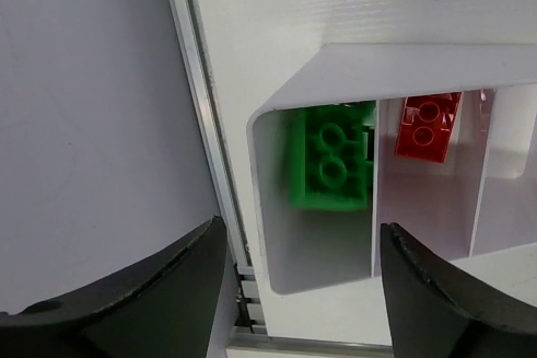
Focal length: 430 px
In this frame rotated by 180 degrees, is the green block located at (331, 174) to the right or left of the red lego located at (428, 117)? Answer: Right.
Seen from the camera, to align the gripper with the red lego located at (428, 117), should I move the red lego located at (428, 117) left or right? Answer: Left.
